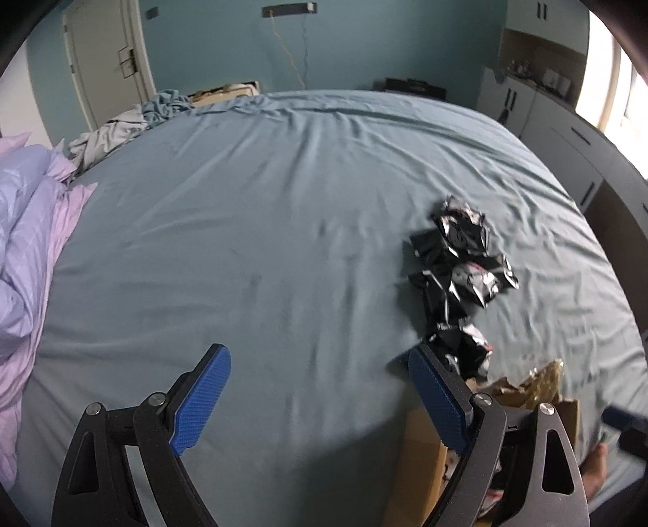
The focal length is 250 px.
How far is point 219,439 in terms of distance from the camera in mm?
174

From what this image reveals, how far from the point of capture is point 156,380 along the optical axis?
7.89 inches

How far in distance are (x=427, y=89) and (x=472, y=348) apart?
170.6 cm

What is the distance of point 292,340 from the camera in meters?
0.238

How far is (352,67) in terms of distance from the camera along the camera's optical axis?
4.308 feet

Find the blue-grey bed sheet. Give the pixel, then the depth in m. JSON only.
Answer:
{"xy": [262, 227], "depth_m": 0.330}

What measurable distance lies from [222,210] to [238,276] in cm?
13.3

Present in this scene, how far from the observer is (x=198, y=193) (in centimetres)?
38.5

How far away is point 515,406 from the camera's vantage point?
0.414 ft

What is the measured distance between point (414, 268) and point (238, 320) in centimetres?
21.1

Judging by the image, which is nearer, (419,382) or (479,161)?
(419,382)

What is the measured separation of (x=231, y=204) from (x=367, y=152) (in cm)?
27.8

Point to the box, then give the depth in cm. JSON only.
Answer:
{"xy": [421, 443], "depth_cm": 14.8}

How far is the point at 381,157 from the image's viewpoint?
1.464 ft

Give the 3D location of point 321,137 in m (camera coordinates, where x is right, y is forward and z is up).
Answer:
(-0.005, 0.497, 0.273)

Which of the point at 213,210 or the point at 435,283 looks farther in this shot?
the point at 213,210

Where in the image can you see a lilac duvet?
[26,252]

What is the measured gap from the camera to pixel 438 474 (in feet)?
0.360

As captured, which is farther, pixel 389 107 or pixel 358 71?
pixel 358 71

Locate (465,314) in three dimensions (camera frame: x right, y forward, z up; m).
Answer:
(0.150, 0.233, -0.052)
